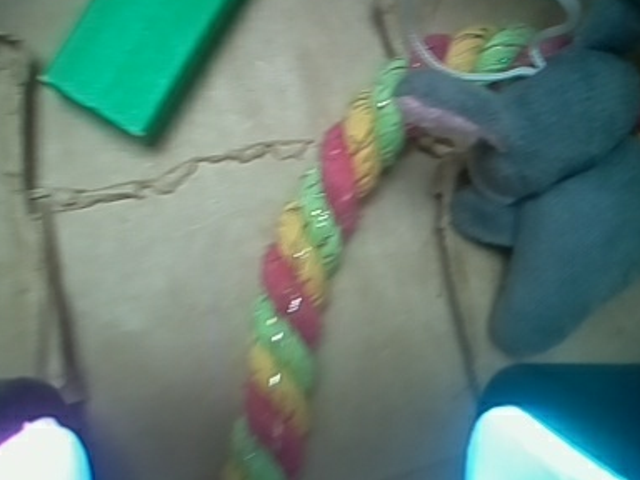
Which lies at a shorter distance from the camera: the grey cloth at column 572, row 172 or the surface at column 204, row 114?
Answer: The grey cloth at column 572, row 172
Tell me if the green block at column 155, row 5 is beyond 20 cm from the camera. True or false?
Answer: False
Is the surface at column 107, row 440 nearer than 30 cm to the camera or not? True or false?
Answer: True
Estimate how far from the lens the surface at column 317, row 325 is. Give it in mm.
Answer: 139 mm
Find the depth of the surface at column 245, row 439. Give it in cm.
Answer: 13.8 cm
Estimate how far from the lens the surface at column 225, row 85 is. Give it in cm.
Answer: 14.5 cm
